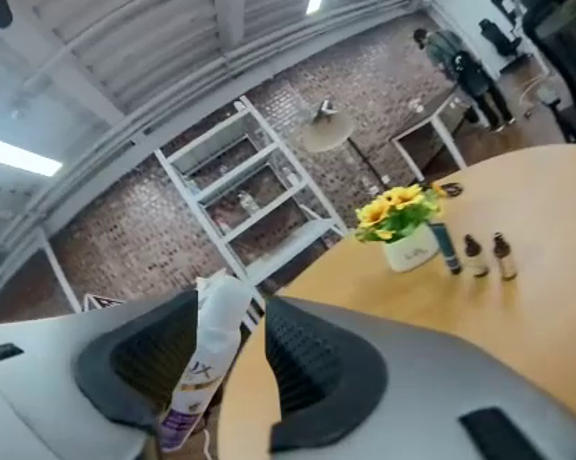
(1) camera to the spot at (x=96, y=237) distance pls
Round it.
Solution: 198 cm.
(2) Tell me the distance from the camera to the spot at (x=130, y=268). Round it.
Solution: 211 cm.
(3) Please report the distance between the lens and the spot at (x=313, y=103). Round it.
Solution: 252 cm.
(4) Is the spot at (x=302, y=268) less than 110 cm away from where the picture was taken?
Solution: No.
